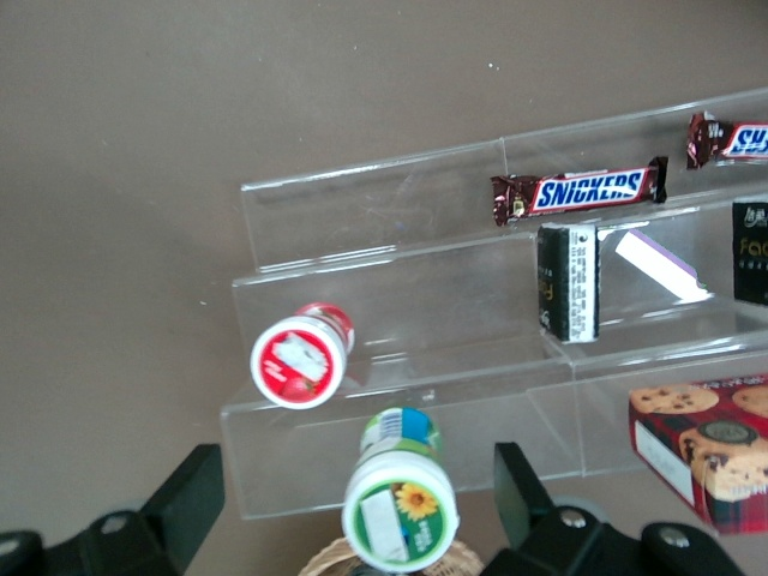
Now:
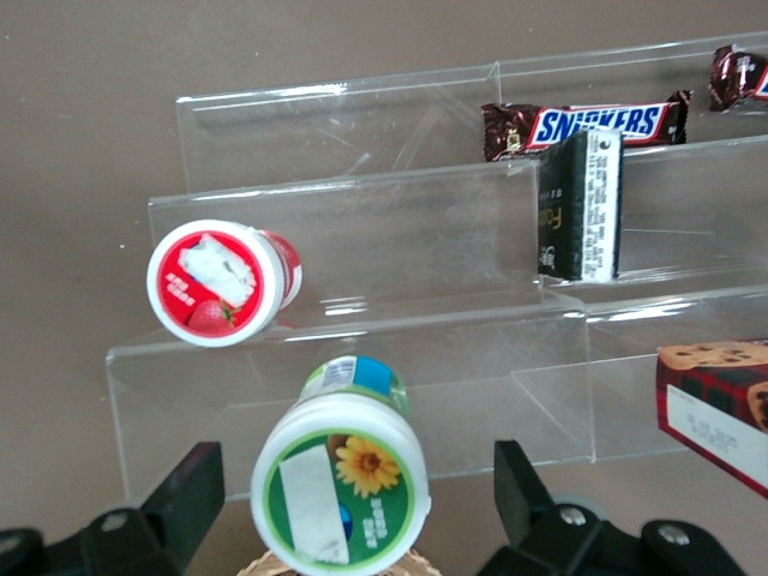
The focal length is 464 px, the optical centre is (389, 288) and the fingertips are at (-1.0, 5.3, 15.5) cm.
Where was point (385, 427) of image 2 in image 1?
[426, 476]
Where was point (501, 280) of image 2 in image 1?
[511, 329]
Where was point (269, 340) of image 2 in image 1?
[338, 396]
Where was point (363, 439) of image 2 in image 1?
[412, 485]
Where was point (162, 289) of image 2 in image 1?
[262, 371]
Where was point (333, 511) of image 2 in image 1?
[396, 530]
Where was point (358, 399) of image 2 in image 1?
[406, 455]
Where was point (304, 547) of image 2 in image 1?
[379, 552]
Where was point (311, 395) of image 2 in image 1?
[374, 448]
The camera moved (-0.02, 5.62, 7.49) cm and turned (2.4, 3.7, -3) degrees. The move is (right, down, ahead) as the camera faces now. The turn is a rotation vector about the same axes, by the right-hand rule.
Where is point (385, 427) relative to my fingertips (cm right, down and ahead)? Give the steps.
Same point in image 1: (426, 476)
Lens distortion: small
Corrected for the turn = (426, 476) rotated by (-2.4, -3.7, 3) degrees = (386, 499)
Parallax in y = 499 - 427 = 72 px
Pixels from centre = 499 - 288 = 211 px
Depth = (focal length * move down - pixels from centre * move ahead) / parallax = (464 * 5.62 - 211 * 7.49) / 72 = (2607.68 - 1580.39) / 72 = 1027.29 / 72 = 14.3 cm
Right of the camera = (x - centre x) * depth / focal length = (385 - 389) * 14.3 / 464 = -0.1 cm
Down from the camera = (y - centre y) * depth / focal length = (427 - 288) * 14.3 / 464 = 4.3 cm
Offset = (right, down, depth) - fingertips = (-0.1, 4.3, 14.3) - (-1.0, 5.3, 15.5) = (0.9, -1.0, -1.2) cm
If I closed now, would that point be between the fingertips? maybe
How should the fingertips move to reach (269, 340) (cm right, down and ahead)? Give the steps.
Same point in image 1: (338, 396)
Lens distortion: small
Corrected for the turn = (338, 396) rotated by (-2.4, -3.7, 3) degrees = (300, 414)
Parallax in y = 414 - 340 = 74 px
Pixels from centre = 414 - 288 = 126 px
Depth = (focal length * move down - pixels from centre * move ahead) / parallax = (464 * 5.62 - 126 * 7.49) / 74 = (2607.68 - 943.74) / 74 = 1663.94 / 74 = 22.5 cm
Right of the camera = (x - centre x) * depth / focal length = (269 - 389) * 22.5 / 464 = -5.8 cm
Down from the camera = (y - centre y) * depth / focal length = (340 - 288) * 22.5 / 464 = 2.5 cm
Offset = (right, down, depth) - fingertips = (-5.8, 2.5, 22.5) - (-1.0, 5.3, 15.5) = (-4.8, -2.8, 7.0) cm
If I closed now, would that point be between the fingertips? no
